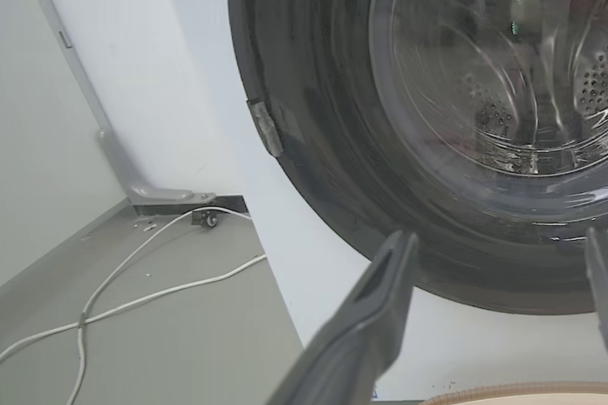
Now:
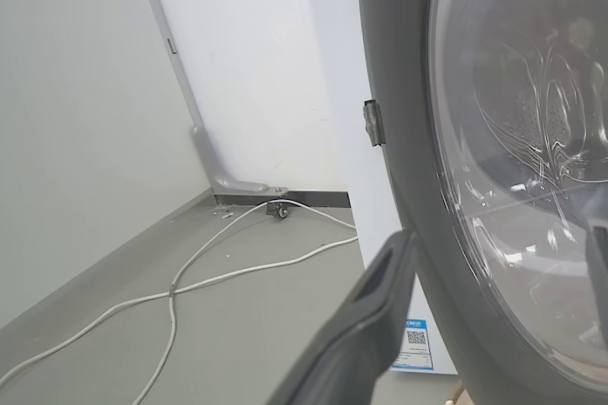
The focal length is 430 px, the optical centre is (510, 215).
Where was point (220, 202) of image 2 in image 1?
[141, 213]
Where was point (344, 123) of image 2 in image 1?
[228, 125]
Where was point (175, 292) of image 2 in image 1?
[86, 322]
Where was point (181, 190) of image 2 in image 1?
[93, 202]
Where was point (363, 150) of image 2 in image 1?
[264, 159]
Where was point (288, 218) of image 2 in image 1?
[218, 227]
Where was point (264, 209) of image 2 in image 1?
[189, 218]
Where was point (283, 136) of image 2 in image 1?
[205, 136]
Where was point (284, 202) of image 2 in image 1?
[212, 209]
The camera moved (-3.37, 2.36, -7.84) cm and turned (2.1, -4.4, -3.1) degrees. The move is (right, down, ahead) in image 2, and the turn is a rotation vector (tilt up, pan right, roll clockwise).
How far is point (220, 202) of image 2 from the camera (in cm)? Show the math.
Match in image 1: (141, 213)
Lens distortion: too large to triangulate
Estimated depth ≈ 126.8 cm
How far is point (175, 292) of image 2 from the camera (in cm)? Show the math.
Match in image 1: (86, 322)
Lens distortion: too large to triangulate
Estimated depth ≈ 94.6 cm
